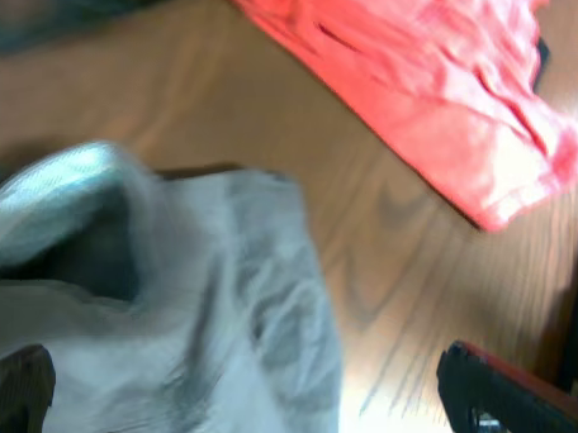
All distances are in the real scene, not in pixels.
| dist the spot at pixel (426,66) to the spot at pixel (178,412) | 393 mm |
| the spot at pixel (368,29) depth | 425 mm |
| the spot at pixel (426,66) camera distance | 436 mm |
| distance from camera to the spot at pixel (559,257) | 417 mm |
| depth order the spot at pixel (178,412) vs the spot at pixel (323,266) - farther | the spot at pixel (323,266) |
| camera depth of the spot at pixel (249,75) | 379 mm |
| depth reading for the spot at pixel (384,169) | 390 mm |
